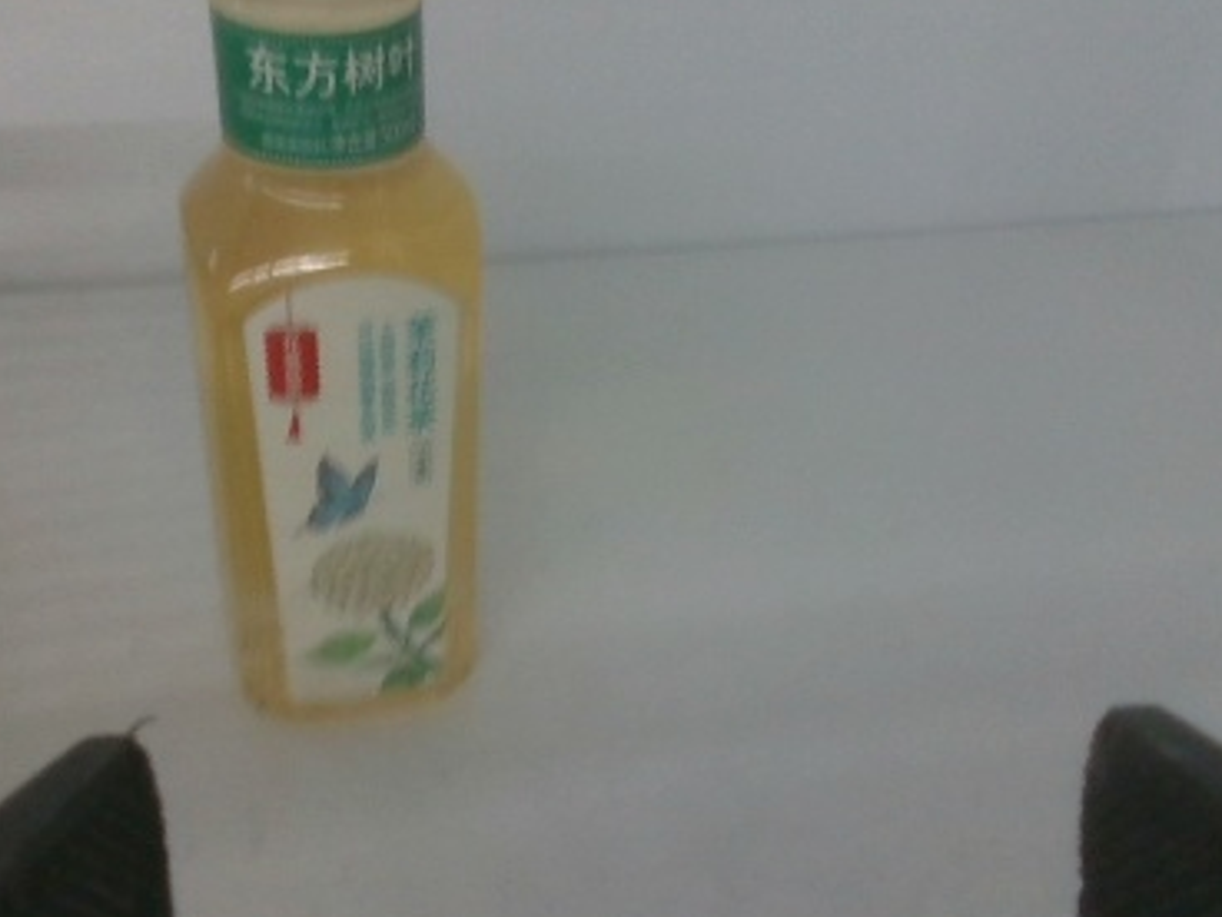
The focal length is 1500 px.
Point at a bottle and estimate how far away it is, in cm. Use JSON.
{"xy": [330, 227], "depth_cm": 29.4}
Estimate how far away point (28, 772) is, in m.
0.361
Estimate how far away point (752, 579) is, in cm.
42.8
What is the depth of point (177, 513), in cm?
44.4
